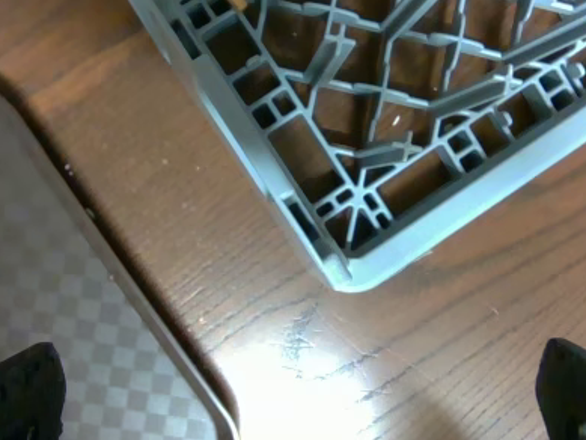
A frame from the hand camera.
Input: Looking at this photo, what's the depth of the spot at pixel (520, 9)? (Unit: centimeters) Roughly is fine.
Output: approx. 29 cm
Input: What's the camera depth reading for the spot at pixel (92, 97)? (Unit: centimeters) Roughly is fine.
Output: approx. 29 cm
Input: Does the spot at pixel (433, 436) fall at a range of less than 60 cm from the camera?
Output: yep
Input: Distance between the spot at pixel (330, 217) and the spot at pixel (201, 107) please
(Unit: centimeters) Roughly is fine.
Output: approx. 10 cm
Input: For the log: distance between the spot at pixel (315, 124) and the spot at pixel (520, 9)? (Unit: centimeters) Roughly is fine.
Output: approx. 15 cm
